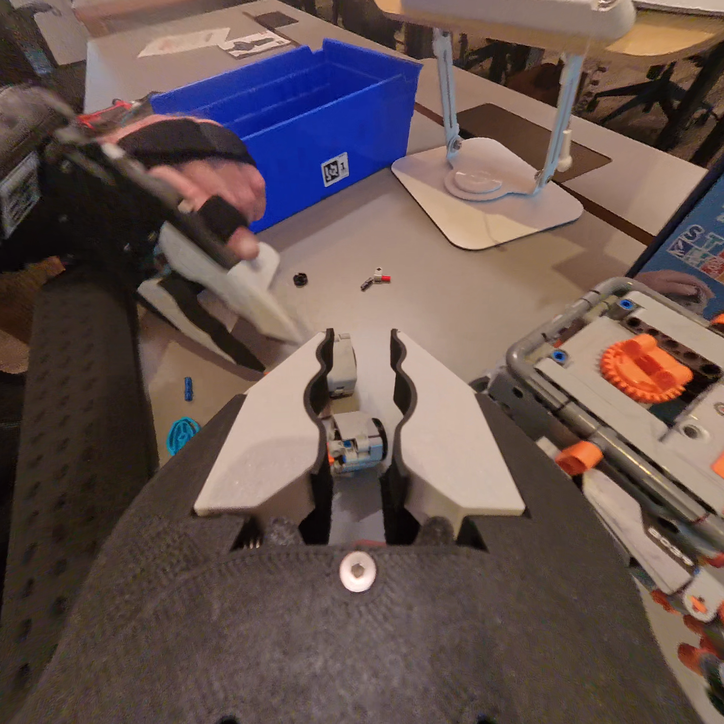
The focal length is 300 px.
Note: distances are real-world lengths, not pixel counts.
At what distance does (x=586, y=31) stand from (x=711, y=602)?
1.086 feet

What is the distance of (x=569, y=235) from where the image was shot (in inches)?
13.38

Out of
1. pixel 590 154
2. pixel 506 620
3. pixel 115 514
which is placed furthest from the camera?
pixel 590 154

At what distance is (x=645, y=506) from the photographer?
0.110 metres

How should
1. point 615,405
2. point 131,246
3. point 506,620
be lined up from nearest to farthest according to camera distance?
point 506,620
point 615,405
point 131,246

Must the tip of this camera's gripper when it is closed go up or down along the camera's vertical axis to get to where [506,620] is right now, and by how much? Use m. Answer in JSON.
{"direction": "down", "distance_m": 0.053}

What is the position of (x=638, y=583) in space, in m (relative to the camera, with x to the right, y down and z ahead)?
(0.161, 0.129, 0.177)

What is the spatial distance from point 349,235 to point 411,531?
321 mm

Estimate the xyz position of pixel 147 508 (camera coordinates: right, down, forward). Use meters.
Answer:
(-0.044, 0.030, 0.062)

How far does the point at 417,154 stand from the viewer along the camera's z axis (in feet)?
1.489

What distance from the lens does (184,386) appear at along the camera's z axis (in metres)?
0.270

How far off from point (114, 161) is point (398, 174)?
364 mm

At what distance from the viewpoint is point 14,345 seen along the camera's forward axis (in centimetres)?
132.7

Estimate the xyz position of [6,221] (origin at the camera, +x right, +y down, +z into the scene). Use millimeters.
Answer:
(-174, -69, 149)

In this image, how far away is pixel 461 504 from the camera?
0.063 m

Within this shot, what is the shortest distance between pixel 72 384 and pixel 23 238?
17.2 cm

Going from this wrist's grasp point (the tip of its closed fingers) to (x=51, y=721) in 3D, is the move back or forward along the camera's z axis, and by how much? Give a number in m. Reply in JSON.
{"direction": "back", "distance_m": 0.114}

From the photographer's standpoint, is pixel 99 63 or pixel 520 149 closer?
pixel 520 149

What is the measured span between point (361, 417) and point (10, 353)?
185.2 centimetres

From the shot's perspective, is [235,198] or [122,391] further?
[122,391]

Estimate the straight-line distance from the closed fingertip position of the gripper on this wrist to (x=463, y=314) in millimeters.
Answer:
175

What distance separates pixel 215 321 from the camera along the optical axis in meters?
0.232

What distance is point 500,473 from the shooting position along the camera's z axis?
70mm

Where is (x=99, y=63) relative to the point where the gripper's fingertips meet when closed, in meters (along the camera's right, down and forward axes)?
(-0.831, -0.929, 0.808)

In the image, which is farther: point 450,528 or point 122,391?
point 122,391

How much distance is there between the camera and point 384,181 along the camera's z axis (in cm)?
43.0

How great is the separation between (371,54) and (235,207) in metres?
0.384
